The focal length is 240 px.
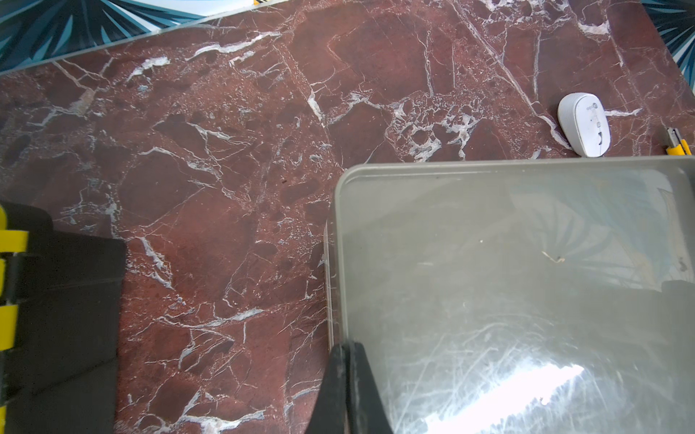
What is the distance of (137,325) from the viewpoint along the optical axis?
0.895ft

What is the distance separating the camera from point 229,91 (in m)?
0.327

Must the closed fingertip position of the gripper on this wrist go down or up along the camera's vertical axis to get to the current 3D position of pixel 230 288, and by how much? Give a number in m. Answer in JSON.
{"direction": "down", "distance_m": 0.032}

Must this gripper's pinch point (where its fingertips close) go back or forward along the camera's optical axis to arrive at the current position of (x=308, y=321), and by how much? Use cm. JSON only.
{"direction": "forward", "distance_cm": 20.0}

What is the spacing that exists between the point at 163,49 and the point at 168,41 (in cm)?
1.3

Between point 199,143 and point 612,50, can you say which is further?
point 612,50

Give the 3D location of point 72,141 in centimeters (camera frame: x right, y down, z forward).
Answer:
(-33.2, -8.4, 29.4)

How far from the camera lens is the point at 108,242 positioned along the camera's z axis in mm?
256

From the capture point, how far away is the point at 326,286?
0.304 meters

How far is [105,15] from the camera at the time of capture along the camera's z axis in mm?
308

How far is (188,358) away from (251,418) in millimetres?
95

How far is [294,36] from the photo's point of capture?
1.153ft

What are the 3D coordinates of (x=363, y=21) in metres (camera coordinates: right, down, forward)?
(0.026, -0.275, 0.369)

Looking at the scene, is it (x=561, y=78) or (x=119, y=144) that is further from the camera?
(x=561, y=78)

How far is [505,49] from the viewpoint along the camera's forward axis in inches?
15.57

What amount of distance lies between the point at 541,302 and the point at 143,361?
37.2cm

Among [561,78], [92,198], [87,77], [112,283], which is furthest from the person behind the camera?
[561,78]

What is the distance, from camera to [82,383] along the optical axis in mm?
217

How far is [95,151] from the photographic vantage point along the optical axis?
0.969 feet

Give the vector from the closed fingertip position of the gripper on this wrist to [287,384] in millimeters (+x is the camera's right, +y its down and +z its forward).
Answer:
(-69, 134, 187)

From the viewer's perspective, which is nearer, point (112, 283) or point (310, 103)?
point (112, 283)

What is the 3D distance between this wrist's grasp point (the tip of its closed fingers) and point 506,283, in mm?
91

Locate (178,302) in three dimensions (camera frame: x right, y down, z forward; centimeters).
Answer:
(-19.4, 9.5, 28.1)

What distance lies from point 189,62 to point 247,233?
0.764ft

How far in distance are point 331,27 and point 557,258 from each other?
0.389 m

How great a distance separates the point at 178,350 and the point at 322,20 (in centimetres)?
44.9

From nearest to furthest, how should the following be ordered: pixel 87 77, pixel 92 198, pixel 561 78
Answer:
pixel 92 198
pixel 87 77
pixel 561 78
